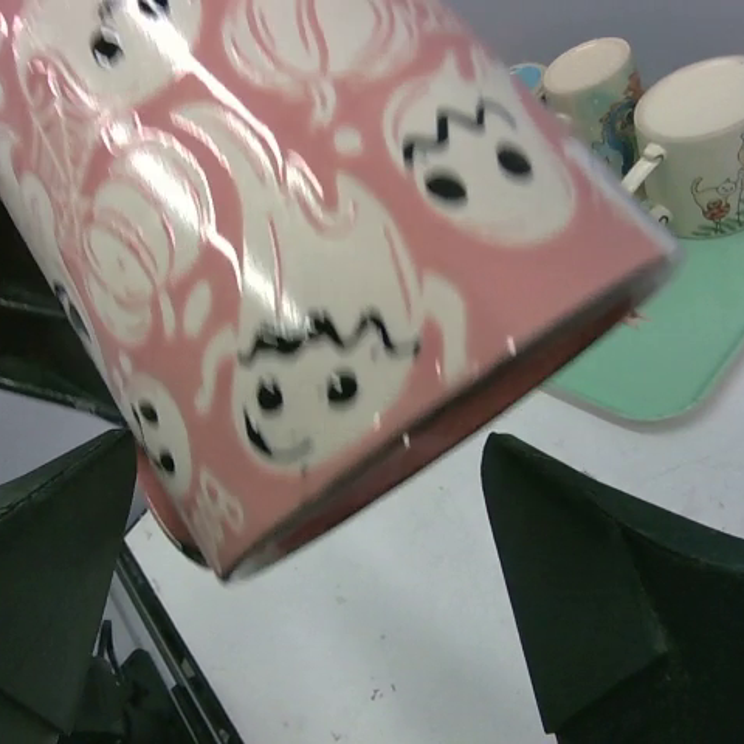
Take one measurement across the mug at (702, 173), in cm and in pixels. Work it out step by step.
Physical span ~ 14.4 cm
Edges: (702, 61), (702, 237)
Span in pixels = 237 - 61 = 176 px
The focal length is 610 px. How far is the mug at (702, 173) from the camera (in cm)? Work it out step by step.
Depth = focal length * physical span / span in pixels = 610 * 14.4 / 176 = 49.9 cm
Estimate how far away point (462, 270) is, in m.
0.08
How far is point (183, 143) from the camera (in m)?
0.09
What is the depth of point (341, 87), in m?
0.08
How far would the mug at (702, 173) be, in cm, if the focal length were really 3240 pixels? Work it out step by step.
Depth = focal length * physical span / span in pixels = 3240 * 14.4 / 176 = 265.1 cm
